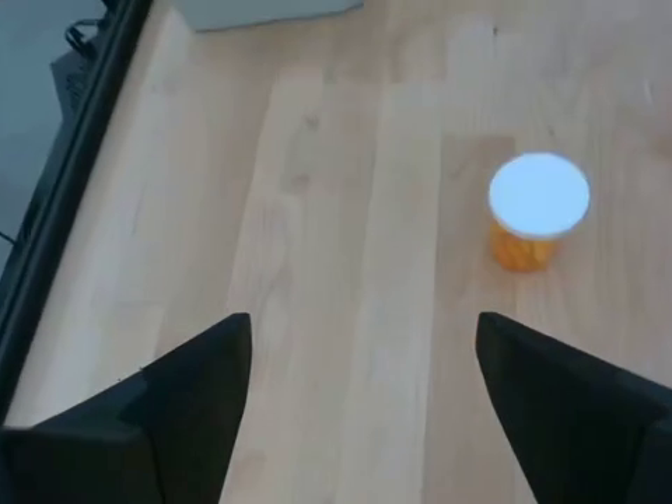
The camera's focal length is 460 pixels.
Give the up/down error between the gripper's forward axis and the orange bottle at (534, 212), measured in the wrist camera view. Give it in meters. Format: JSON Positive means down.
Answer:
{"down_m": -0.002}
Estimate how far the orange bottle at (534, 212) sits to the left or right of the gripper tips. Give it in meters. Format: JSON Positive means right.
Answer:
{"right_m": 0.088}
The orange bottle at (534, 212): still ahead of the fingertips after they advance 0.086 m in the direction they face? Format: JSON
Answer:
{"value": true}
